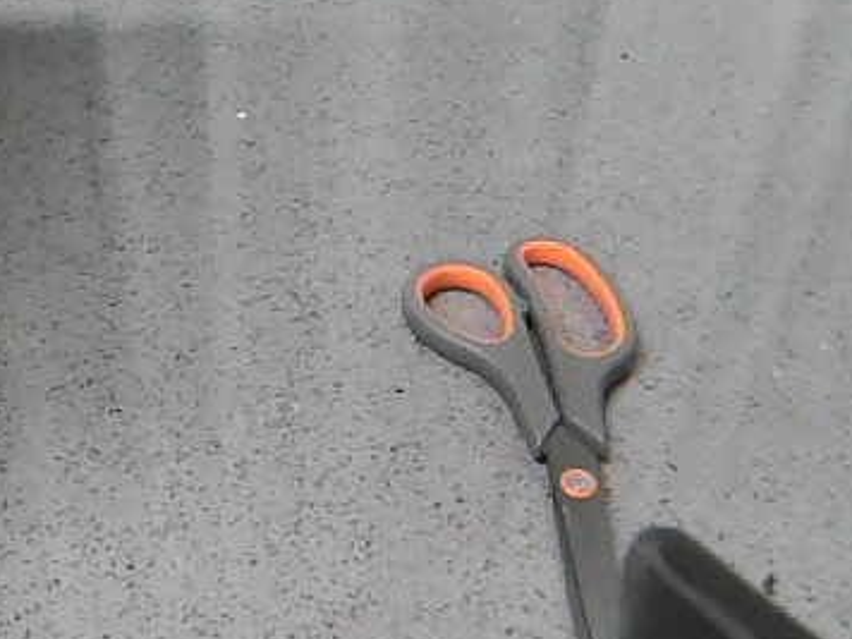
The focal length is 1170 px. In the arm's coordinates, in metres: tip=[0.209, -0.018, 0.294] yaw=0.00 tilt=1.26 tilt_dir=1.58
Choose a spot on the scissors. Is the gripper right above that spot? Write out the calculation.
Scissors: pixel (558, 369)
Where the gripper would land: below the picture
Gap right in the picture ≈ 0.079 m
Gap up in the picture ≈ 0.212 m
Picture right, in the arm's axes = (cos(yaw), sin(yaw)) = (cos(0.00), sin(0.00)) = (1.000, 0.000)
Picture up, in the arm's axes = (-sin(yaw), cos(yaw)) = (0.000, 1.000)
Move = gap right · picture right + gap up · picture up = 0.079 · (1.000, 0.000) + 0.212 · (0.000, 1.000) = (0.079, 0.212) m
New position = tip + move = (0.209, -0.018) + (0.079, 0.212) = (0.288, 0.194) m
Distance to move = √(0.079² + 0.212²) = 0.226 m
Lined up (within 0.02 m)? 0.226 ≥ 0.02, so no
